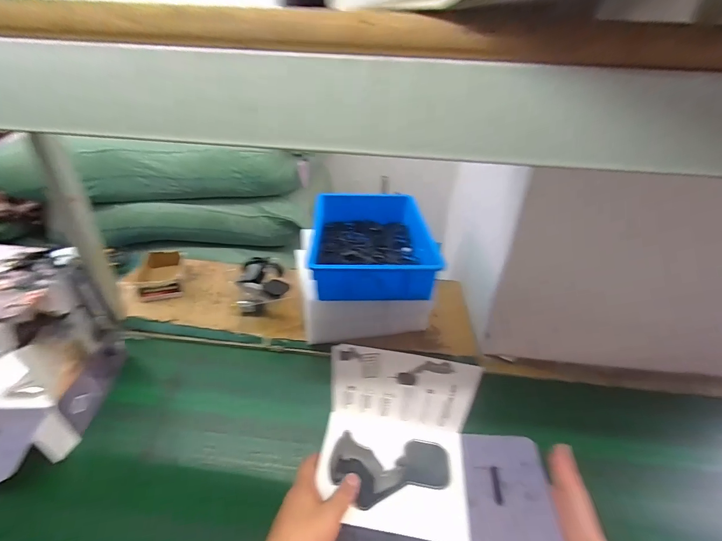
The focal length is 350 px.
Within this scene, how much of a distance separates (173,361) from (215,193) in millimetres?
1137

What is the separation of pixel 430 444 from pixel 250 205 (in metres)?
1.482

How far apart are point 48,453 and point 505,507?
0.654 meters

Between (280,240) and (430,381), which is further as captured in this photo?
(280,240)

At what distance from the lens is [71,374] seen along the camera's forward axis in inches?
22.76

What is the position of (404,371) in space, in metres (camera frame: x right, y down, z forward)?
(0.059, 0.139, 0.479)

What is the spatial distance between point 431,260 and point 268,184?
1130 millimetres

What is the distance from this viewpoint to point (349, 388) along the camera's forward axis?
516 mm

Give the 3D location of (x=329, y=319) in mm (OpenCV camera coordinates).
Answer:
(-73, 113, 809)

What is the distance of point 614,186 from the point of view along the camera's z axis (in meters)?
0.664

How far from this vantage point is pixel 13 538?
478mm

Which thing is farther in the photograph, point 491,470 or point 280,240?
point 280,240

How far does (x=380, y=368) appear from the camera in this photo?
486 mm

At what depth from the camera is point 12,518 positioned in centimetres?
48.9

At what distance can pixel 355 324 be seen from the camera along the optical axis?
0.816 metres

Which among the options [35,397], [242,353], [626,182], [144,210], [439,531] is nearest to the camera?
[439,531]

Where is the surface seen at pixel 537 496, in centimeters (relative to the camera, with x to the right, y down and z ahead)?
(22.1, 28.5, 44.1)

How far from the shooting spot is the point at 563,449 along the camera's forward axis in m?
0.465

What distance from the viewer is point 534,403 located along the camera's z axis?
0.827m

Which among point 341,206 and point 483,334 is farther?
point 341,206

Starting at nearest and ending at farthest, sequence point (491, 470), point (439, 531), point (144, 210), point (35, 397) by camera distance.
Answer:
1. point (439, 531)
2. point (491, 470)
3. point (35, 397)
4. point (144, 210)

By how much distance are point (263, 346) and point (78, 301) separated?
349mm

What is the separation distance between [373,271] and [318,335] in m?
0.221
